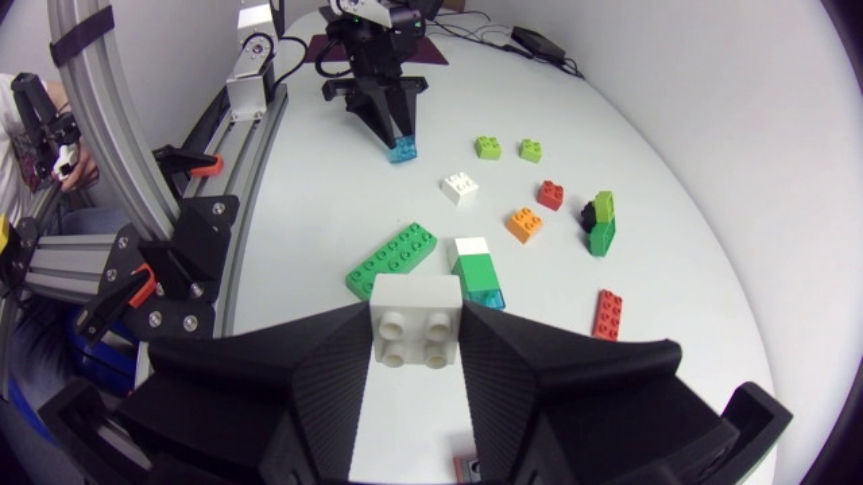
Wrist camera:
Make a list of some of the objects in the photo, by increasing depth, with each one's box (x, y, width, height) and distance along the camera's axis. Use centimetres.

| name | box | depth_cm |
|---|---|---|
| green lego brick | [452, 253, 47, 41] | 27.3 |
| red lego brick | [592, 290, 30, 51] | 27.9 |
| green lego brick | [345, 222, 92, 78] | 29.3 |
| green lego brick | [588, 218, 28, 39] | 33.1 |
| orange lego brick | [506, 207, 36, 37] | 33.9 |
| green lego brick | [593, 191, 22, 31] | 34.0 |
| red lego brick | [537, 181, 27, 31] | 38.2 |
| green lego brick | [475, 136, 27, 24] | 42.5 |
| green lego brick | [519, 139, 23, 24] | 44.4 |

